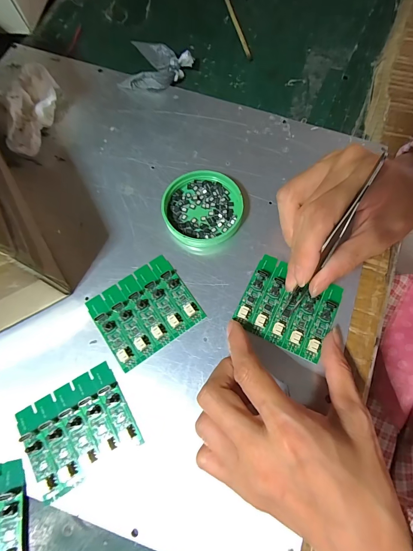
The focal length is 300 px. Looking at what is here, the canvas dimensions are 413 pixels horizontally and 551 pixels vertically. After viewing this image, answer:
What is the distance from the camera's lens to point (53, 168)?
0.922 feet

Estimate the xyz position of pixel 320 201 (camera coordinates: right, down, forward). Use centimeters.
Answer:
(6.5, -4.2, 16.4)

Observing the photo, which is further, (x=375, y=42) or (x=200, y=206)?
(x=375, y=42)

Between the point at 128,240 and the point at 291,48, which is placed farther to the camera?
the point at 291,48

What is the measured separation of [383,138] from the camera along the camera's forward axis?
0.268 metres

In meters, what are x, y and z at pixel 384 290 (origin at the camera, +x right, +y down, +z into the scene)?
(0.141, 0.012, 0.222)

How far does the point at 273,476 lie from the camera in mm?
149

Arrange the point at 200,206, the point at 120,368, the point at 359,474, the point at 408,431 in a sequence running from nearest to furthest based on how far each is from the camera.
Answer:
the point at 359,474, the point at 120,368, the point at 200,206, the point at 408,431

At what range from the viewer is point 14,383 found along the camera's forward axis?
8.79 inches

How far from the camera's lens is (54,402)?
0.705 feet

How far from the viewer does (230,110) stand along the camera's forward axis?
0.289 m

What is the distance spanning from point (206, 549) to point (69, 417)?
11.9cm

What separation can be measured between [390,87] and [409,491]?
400 millimetres

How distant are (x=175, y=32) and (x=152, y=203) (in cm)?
21.7

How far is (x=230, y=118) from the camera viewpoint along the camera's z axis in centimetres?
28.6

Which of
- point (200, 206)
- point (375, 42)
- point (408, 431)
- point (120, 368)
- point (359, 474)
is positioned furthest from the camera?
point (375, 42)

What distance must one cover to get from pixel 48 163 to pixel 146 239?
0.119 meters

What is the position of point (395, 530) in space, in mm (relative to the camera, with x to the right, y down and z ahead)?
(93, 125, 136)

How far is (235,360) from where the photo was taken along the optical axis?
0.613ft

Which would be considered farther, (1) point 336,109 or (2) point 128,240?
(1) point 336,109

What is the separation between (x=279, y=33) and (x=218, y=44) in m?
0.070

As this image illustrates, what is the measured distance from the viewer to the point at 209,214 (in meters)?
0.248
